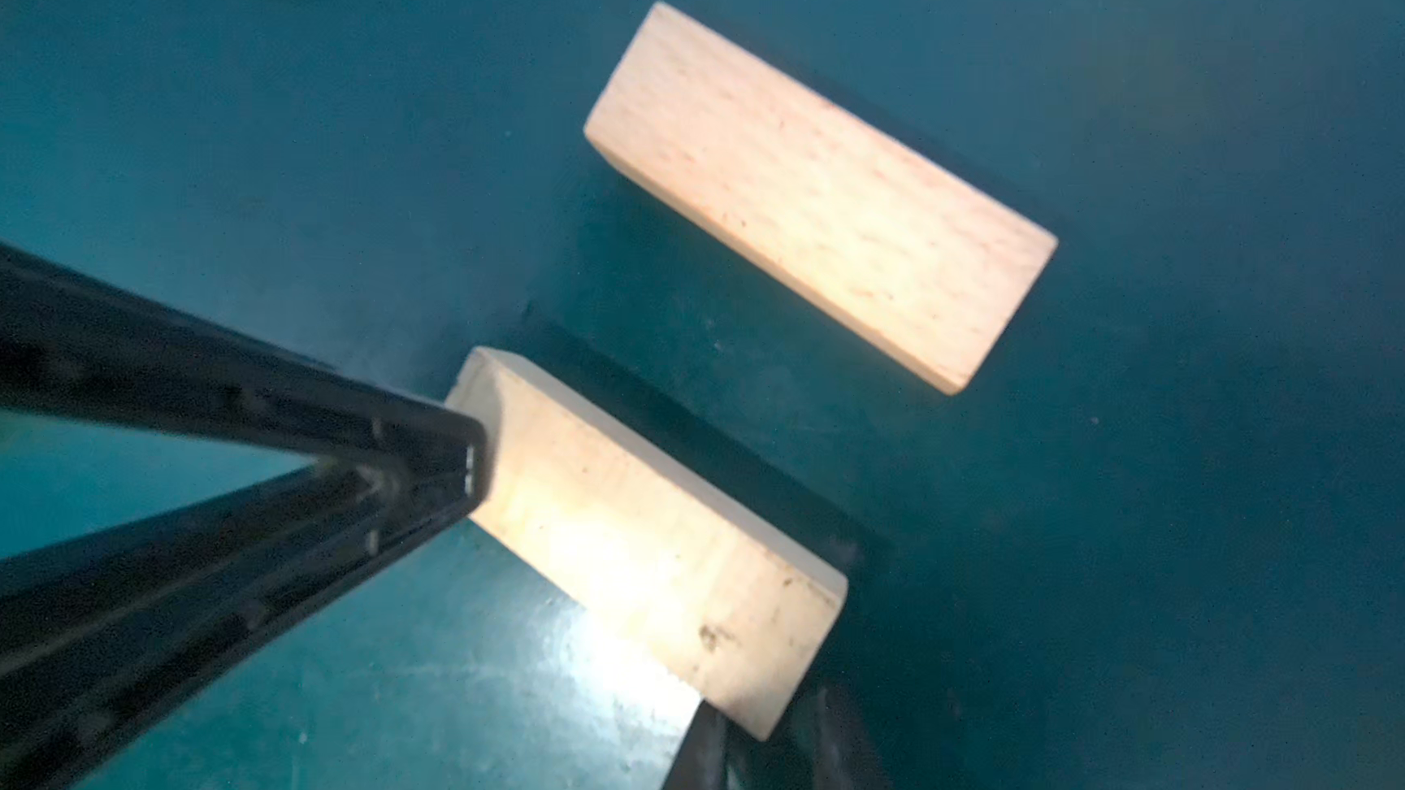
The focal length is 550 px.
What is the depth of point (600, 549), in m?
0.092
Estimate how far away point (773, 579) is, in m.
0.086
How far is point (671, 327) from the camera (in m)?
0.105
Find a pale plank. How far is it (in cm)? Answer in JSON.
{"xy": [918, 261], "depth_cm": 8.4}
